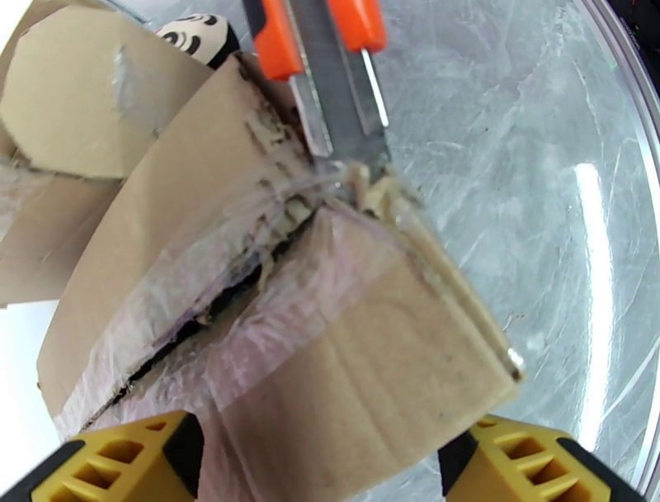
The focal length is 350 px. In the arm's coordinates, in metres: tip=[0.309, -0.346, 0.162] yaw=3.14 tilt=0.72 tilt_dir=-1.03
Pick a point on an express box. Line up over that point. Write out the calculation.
Express box: pixel (371, 371)
Spot straight below the gripper: (330, 429)
Offset right in the picture ≈ 0.018 m
Offset up in the picture ≈ 0.023 m
Picture right, in the arm's axes = (cos(yaw), sin(yaw)) = (cos(3.14), sin(3.14)) = (-1.000, 0.002)
Picture up, in the arm's axes = (-sin(yaw), cos(yaw)) = (-0.002, -1.000)
Move = offset right * picture right + offset up * picture up = 0.018 * (-1.000, 0.002) + 0.023 * (-0.002, -1.000) = (-0.018, -0.023) m
Goal = tip + move = (0.309, -0.346) + (-0.018, -0.023) = (0.291, -0.369) m
Length of the move = sqrt((-0.018)^2 + (-0.023)^2) = 0.029 m
Already lined up (within 0.02 m)? 0.029 >= 0.02, so no
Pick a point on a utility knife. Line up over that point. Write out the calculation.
Utility knife: pixel (330, 73)
Spot straight below the gripper: (330, 429)
Offset right in the picture ≈ 0.014 m
Offset up in the picture ≈ 0.084 m
Picture right, in the arm's axes = (cos(yaw), sin(yaw)) = (cos(3.14), sin(3.14)) = (-1.000, 0.002)
Picture up, in the arm's axes = (-sin(yaw), cos(yaw)) = (-0.002, -1.000)
Move = offset right * picture right + offset up * picture up = 0.014 * (-1.000, 0.002) + 0.084 * (-0.002, -1.000) = (-0.014, -0.084) m
Goal = tip + move = (0.309, -0.346) + (-0.014, -0.084) = (0.295, -0.430) m
Length of the move = sqrt((-0.014)^2 + (-0.084)^2) = 0.085 m
Already lined up (within 0.02 m)? 0.085 >= 0.02, so no
